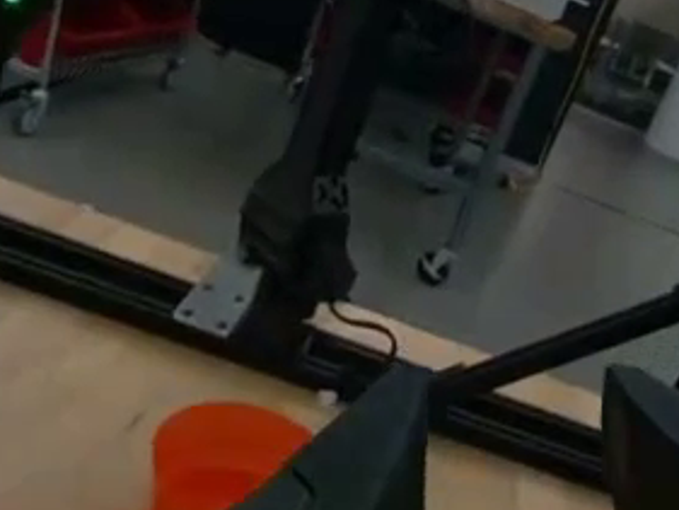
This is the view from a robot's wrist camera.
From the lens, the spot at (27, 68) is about 284 cm away.
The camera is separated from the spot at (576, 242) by 359 cm.
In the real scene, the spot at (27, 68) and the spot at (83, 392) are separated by 252 cm, point to point.
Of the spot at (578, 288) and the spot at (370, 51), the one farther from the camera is the spot at (578, 288).
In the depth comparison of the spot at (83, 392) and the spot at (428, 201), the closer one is the spot at (83, 392).
